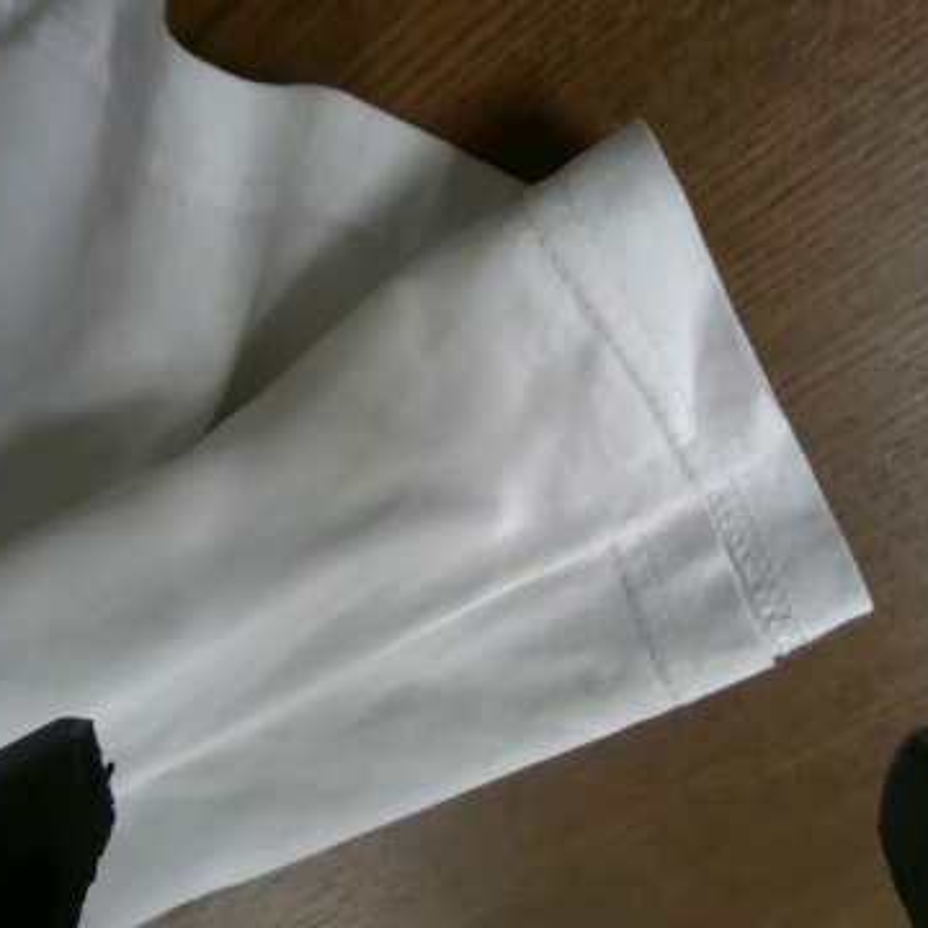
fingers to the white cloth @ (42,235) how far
5 inches
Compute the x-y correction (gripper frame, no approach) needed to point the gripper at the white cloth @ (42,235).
3 inches left and 2 inches up
